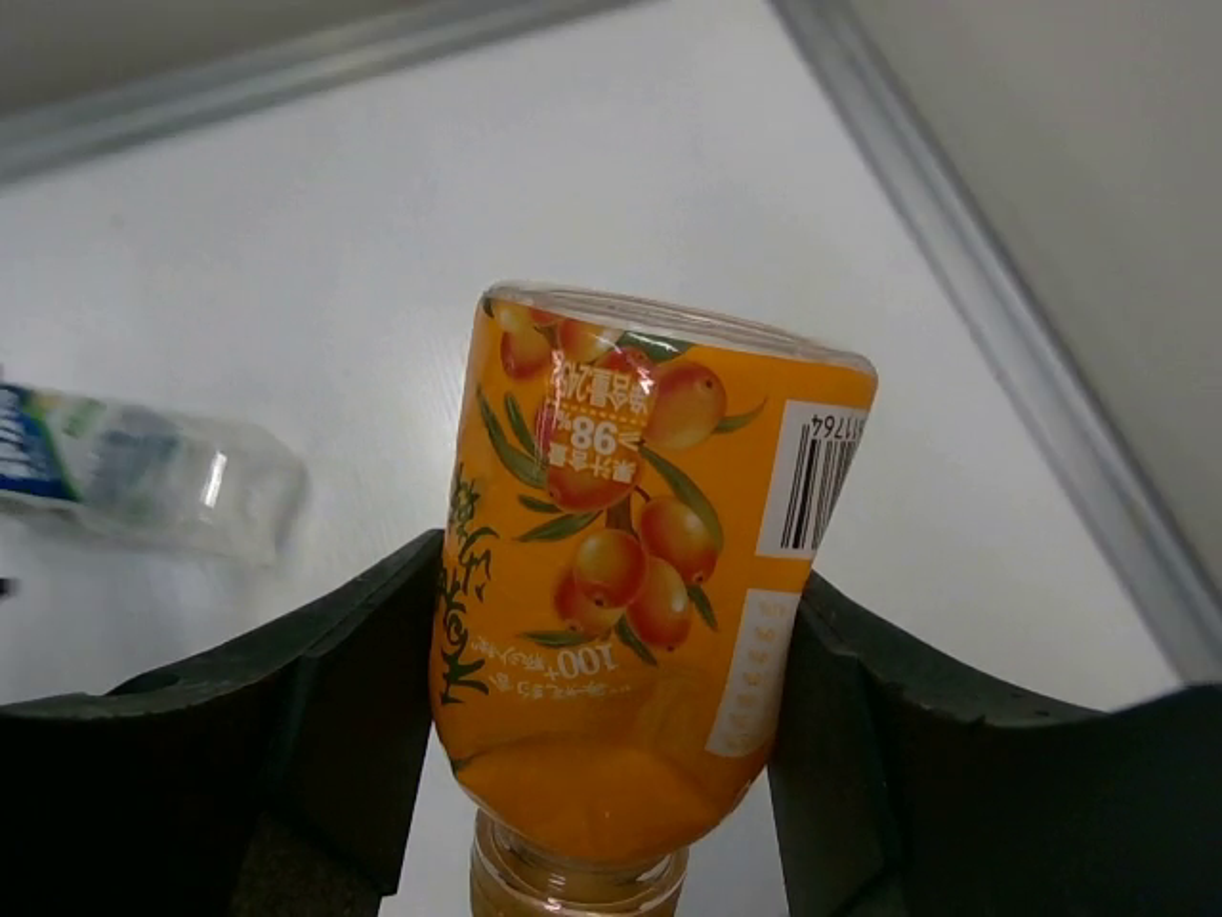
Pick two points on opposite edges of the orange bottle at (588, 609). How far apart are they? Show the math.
Real span ~ 5.0 cm
Edge pixels: (440, 589), (788, 638)
Span in pixels = sqrt((788 - 440)**2 + (638 - 589)**2) = 351 px
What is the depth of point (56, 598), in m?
0.394
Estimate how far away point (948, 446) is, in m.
0.439
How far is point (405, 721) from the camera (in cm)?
11.5
